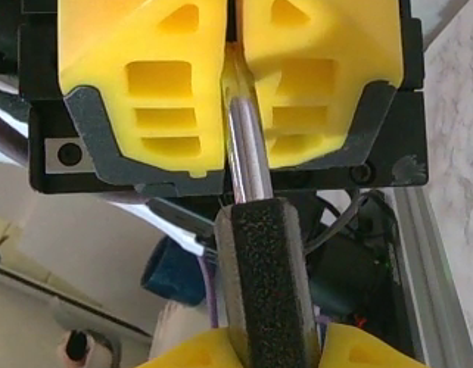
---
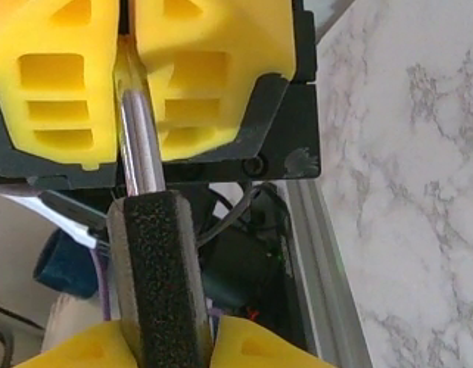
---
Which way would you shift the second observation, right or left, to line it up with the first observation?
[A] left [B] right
[B]
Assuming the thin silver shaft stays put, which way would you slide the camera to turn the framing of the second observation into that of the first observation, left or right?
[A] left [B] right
[A]
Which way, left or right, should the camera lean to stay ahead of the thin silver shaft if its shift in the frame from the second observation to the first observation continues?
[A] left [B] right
[B]
